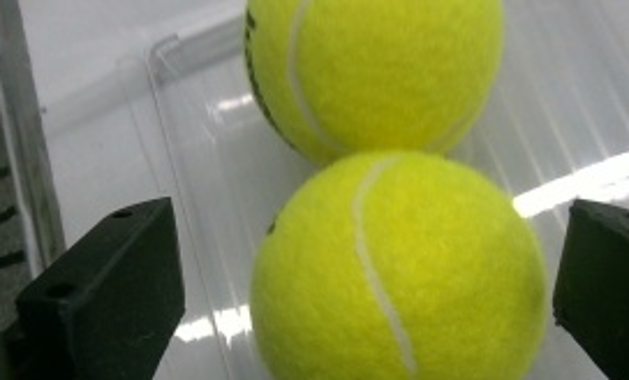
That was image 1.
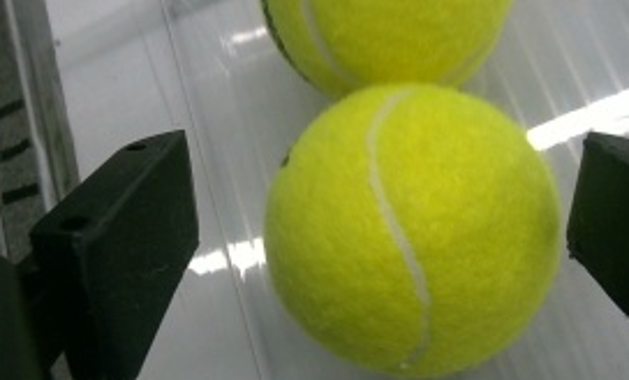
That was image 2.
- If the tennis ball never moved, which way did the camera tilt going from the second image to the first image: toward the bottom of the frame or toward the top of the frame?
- Toward the top of the frame.
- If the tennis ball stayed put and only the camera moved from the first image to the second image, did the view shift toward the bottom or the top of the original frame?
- The bottom.
